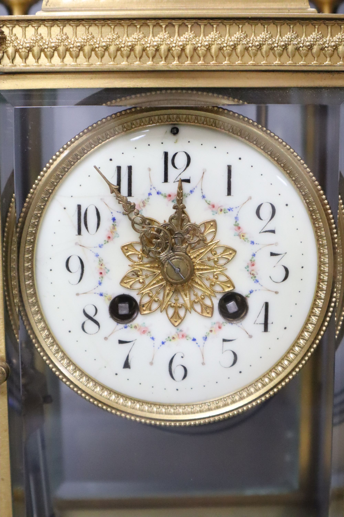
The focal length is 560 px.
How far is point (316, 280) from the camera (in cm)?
20.5
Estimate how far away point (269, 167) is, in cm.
20.2
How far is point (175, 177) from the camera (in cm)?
20.1
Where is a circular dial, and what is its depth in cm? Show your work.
Position in the image: (178, 264)
Opposite edges: (139, 417), (211, 112)
Size in the image = sqrt((211 - 139)**2 + (417 - 112)**2) = 313 px
Real size ~ 11.4 cm
Depth = focal length * real size / size in the image = 560 * 11.4 / 313 = 20.4 cm
